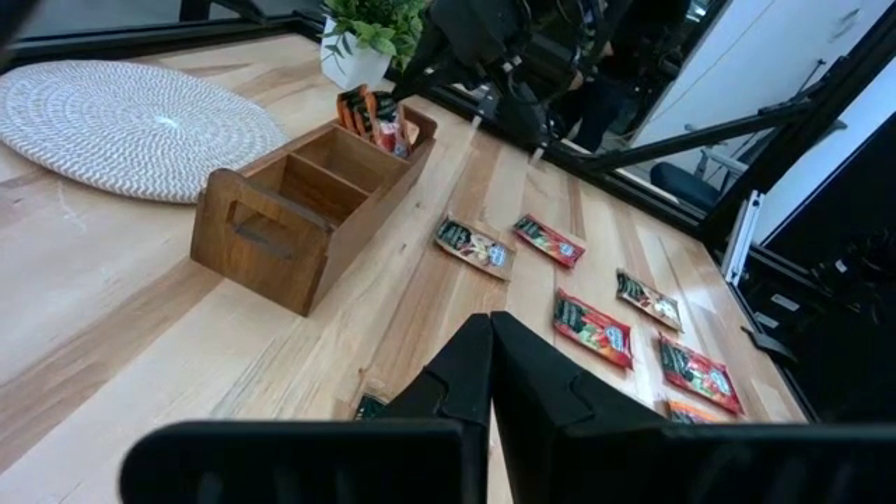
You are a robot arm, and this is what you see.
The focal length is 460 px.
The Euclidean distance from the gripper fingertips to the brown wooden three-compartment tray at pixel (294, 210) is 6.5 inches.
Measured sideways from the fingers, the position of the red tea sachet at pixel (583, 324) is 4.0 inches to the right.
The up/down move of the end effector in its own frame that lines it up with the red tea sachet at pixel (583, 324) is 5.2 inches down.
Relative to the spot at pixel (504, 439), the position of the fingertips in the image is higher.
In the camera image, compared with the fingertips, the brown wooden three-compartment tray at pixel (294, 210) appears higher.
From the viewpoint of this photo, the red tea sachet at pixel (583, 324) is 15.3 inches away.
